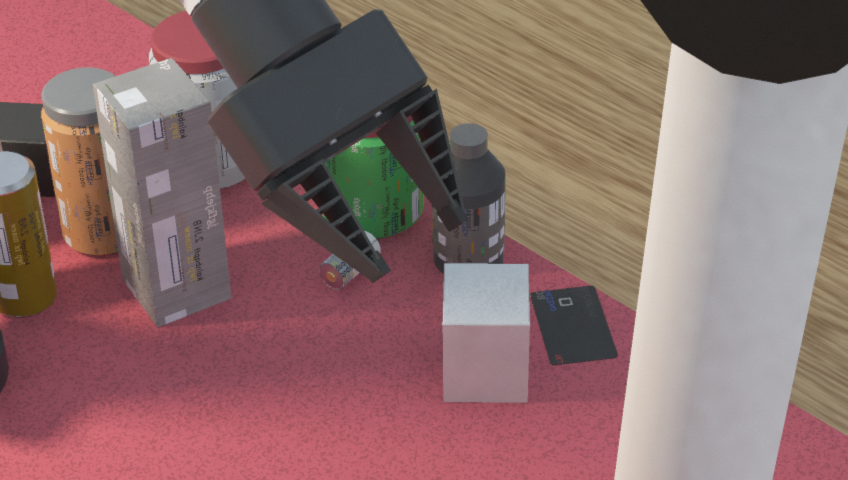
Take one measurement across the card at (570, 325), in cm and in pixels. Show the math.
Actual size ≈ 5.4 cm
Edges: (542, 334), (604, 315)
Size in the image = √((604 - 542)² + (334 - 315)²) = 65 px
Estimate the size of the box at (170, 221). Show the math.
Actual size ≈ 20.8 cm
Edges: (147, 66), (185, 315)
Size in the image = √((185 - 147)² + (315 - 66)²) = 252 px
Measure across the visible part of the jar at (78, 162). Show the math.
Actual size ≈ 15.5 cm
Edges: (77, 68), (80, 251)
Size in the image = √((80 - 77)² + (251 - 68)²) = 183 px
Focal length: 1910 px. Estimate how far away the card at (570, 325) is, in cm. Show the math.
Depth = focal length × actual size / size in the image = 1910 × 5.4 / 65 = 158.7 cm
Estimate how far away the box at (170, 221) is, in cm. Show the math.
Depth = focal length × actual size / size in the image = 1910 × 20.8 / 252 = 157.7 cm
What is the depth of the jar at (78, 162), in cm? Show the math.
Depth = focal length × actual size / size in the image = 1910 × 15.5 / 183 = 161.8 cm
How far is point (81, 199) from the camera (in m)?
1.55
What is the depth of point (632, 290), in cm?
246.4
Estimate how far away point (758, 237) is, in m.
0.82
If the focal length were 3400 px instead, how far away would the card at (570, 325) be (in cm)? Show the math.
Depth = focal length × actual size / size in the image = 3400 × 5.4 / 65 = 282.5 cm
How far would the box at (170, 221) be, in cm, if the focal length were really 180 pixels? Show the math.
Depth = focal length × actual size / size in the image = 180 × 20.8 / 252 = 14.9 cm
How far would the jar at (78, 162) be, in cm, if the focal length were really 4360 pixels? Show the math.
Depth = focal length × actual size / size in the image = 4360 × 15.5 / 183 = 369.3 cm
